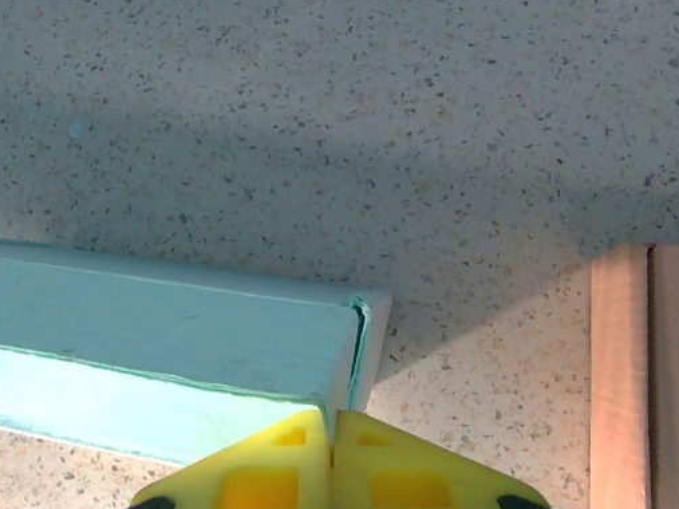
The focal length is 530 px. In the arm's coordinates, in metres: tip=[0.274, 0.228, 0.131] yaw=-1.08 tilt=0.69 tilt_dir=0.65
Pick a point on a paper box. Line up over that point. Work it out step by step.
Paper box: at (165, 362)
Spot straight below the gripper: (370, 398)
Offset right in the picture ≈ -0.032 m
Offset up in the picture ≈ 0.014 m
Picture right, in the arm's axes = (cos(yaw), sin(yaw)) = (cos(-1.08), sin(-1.08)) = (0.471, -0.882)
Picture up, in the arm's axes = (-sin(yaw), cos(yaw)) = (0.882, 0.471)
Move = offset right × picture right + offset up × picture up = -0.032 × (0.471, -0.882) + 0.014 × (0.882, 0.471) = (-0.003, 0.035) m
Target = tip + move = (0.274, 0.228) + (-0.003, 0.035) = (0.271, 0.263) m
Length of the move = √((-0.003)² + 0.035²) = 0.035 m
Lined up before moving (within 0.02 m)? 0.035 ≥ 0.02, so no
